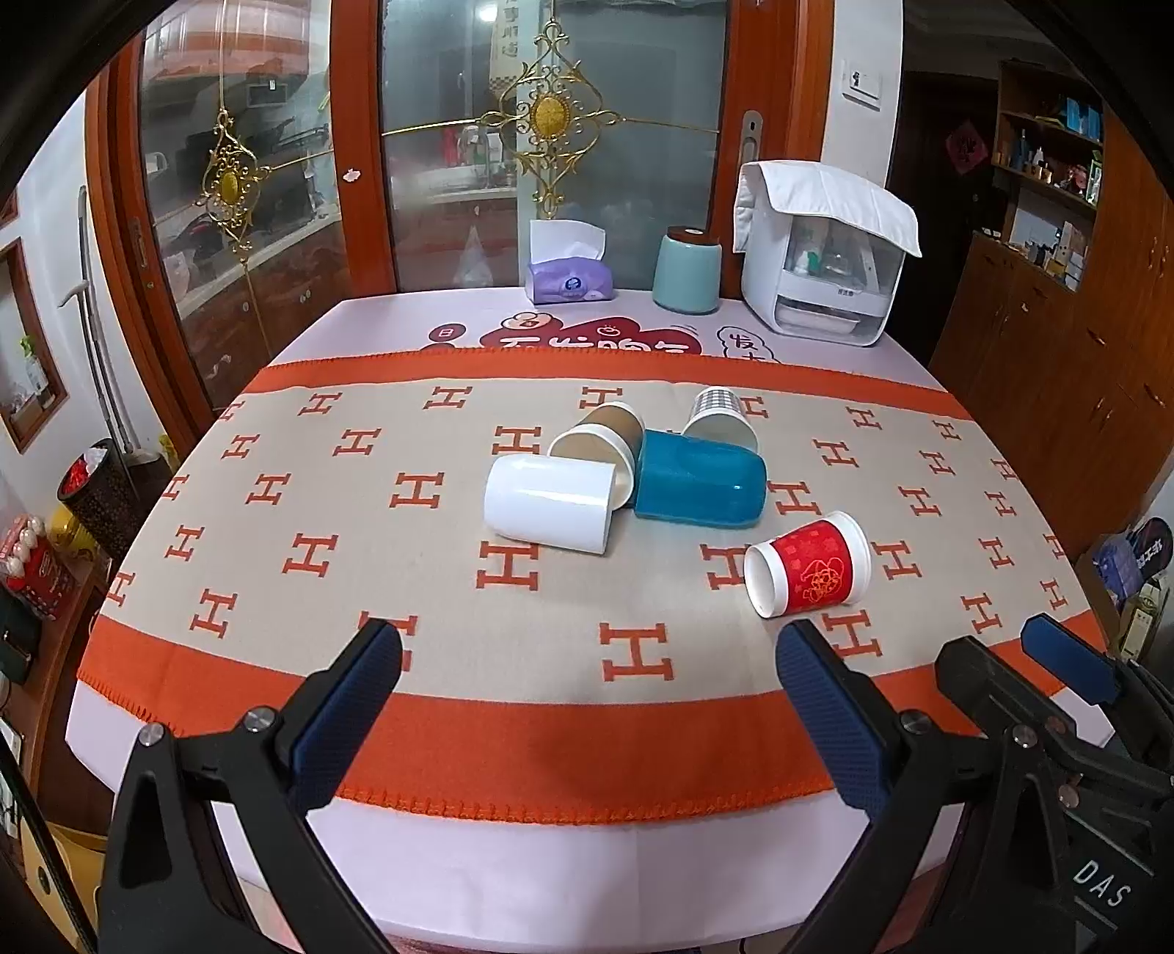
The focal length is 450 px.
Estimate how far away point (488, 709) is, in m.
0.252
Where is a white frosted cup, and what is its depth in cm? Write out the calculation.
Location: (556, 501)
Endpoints: (485, 493), (611, 509)
Size in the image = sqrt((611 - 485)^2 + (509 - 493)^2) = 127 px
Physical size: about 9.1 cm
Distance from the camera = focal length * physical size / size in the image = 450 * 9.1 / 127 = 32.2 cm
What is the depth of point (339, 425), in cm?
44.7
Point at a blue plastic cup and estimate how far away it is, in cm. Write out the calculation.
Location: (698, 481)
Endpoints: (696, 524), (707, 440)
Size in the image = sqrt((707 - 696)^2 + (524 - 440)^2) = 85 px
Physical size: about 6.7 cm
Distance from the camera = focal length * physical size / size in the image = 450 * 6.7 / 85 = 35.5 cm
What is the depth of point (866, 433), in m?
0.476
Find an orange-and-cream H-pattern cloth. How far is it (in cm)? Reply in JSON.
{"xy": [569, 687], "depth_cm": 26.6}
